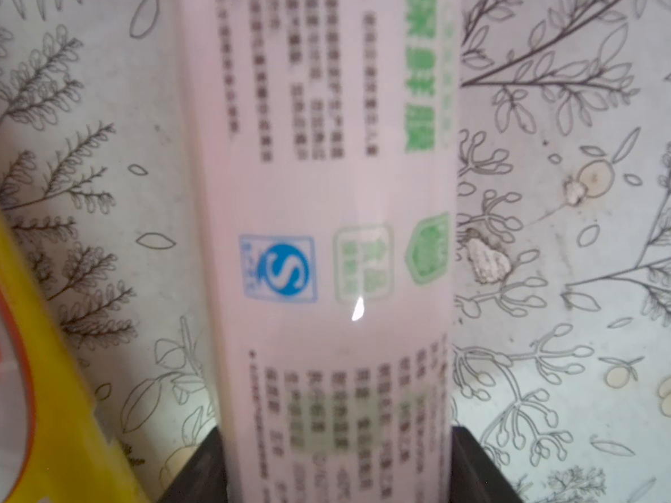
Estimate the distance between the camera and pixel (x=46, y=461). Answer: It's roughly 8.7 cm from the lens.
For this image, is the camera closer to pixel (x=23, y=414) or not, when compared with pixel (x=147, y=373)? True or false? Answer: True
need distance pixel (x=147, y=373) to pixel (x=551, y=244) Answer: Best guess: 11.4 cm.
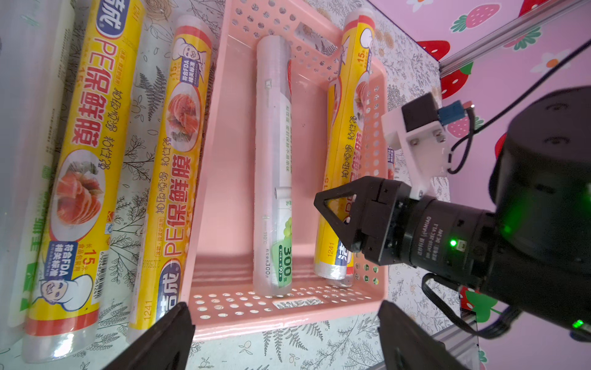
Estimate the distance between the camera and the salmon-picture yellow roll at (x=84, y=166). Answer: It's roughly 16.6 cm from the lens.
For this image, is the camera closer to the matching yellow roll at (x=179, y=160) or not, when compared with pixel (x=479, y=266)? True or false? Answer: False
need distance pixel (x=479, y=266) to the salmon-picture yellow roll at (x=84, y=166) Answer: Best guess: 30.3 cm.
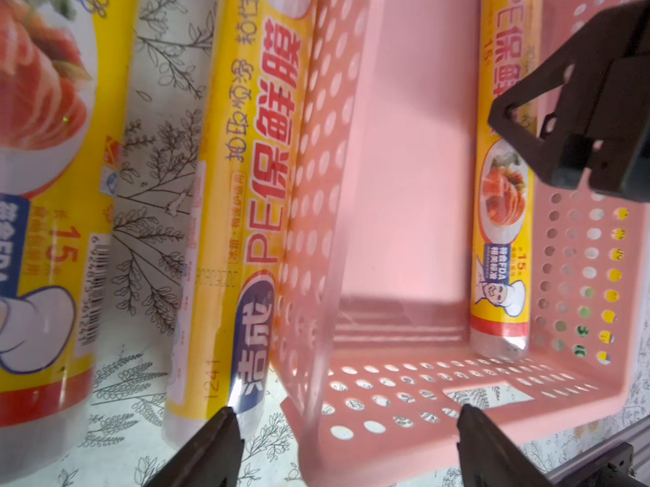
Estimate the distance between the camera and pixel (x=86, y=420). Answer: It's roughly 11.6 cm from the lens.
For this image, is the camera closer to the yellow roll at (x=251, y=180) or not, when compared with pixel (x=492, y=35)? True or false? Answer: True
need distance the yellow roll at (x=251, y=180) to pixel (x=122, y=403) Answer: Best guess: 10.8 cm.
